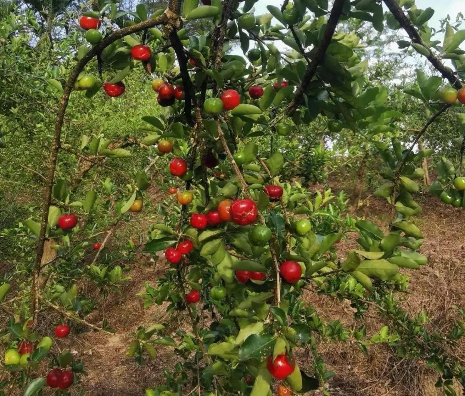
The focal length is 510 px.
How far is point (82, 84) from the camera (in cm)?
51.9
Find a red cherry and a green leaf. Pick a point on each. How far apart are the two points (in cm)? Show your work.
Red cherry: pixel (244, 211), depth ≈ 41.4 cm
Green leaf: pixel (249, 266), depth ≈ 40.1 cm
Gap in the image plane ≈ 4.3 cm
Depth gap = 41.4 - 40.1 = 1.3 cm
Total distance = sqrt(gap in the image plane^2 + depth gap^2) = sqrt(4.3^2 + 1.3^2) = 4.5 cm
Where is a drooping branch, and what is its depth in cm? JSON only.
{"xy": [58, 135], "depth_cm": 48.2}
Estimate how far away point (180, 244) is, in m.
0.539
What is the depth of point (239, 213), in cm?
41.7
